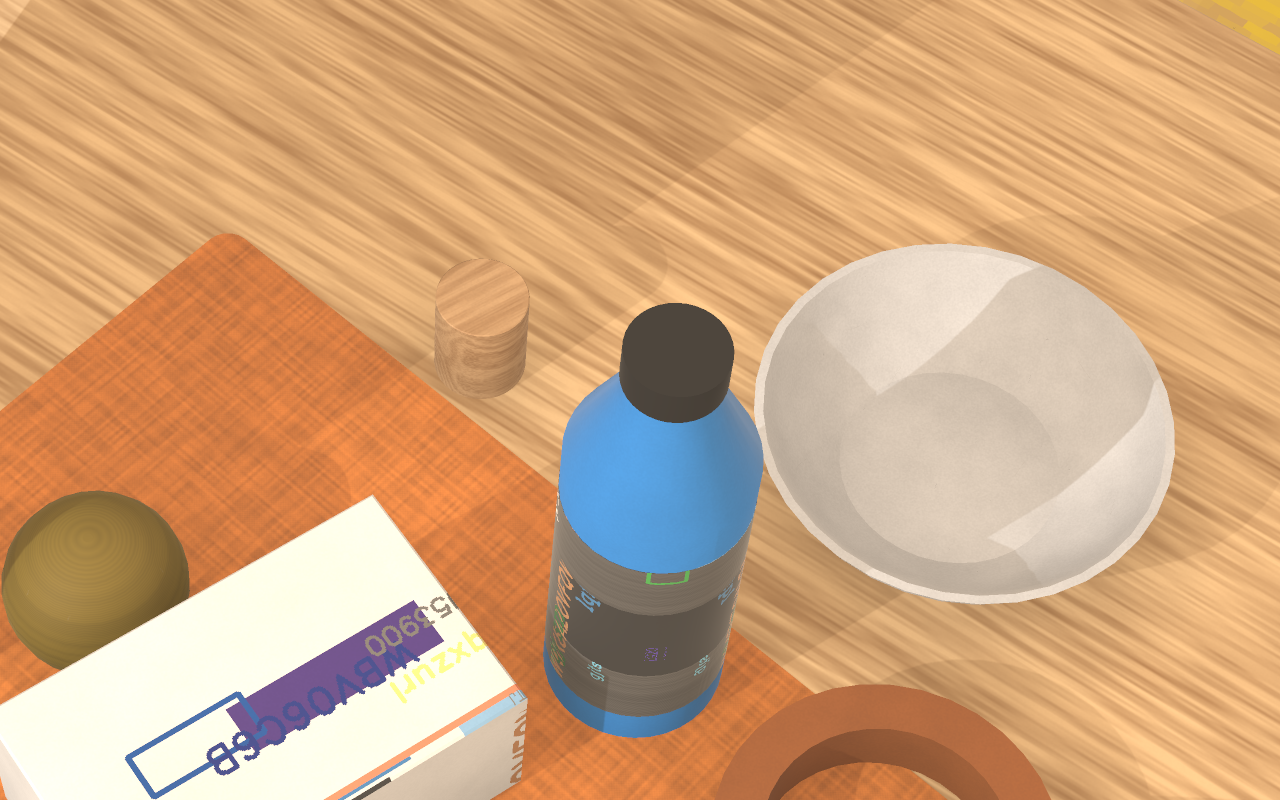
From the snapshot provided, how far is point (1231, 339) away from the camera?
101.7 cm

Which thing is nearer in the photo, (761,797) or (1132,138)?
(761,797)

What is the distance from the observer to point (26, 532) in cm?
88.9

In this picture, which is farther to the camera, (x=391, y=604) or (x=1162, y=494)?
(x=1162, y=494)

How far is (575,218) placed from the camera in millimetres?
1025

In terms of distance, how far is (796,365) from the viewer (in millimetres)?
971

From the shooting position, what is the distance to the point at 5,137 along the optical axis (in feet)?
3.367

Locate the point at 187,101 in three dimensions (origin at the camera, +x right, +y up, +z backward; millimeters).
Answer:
(-159, 105, -1040)

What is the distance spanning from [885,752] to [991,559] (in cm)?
8.2

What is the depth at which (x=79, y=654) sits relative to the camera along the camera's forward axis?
884 mm

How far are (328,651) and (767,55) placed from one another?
317 mm

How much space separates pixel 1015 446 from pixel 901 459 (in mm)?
39

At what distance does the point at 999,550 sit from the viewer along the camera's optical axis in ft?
3.152

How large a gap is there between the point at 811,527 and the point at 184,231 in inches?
9.71

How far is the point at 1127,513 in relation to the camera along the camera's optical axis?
94.7 cm

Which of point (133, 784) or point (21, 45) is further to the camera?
point (21, 45)

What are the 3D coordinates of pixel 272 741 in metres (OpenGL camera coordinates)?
(-0.105, -0.098, -0.847)
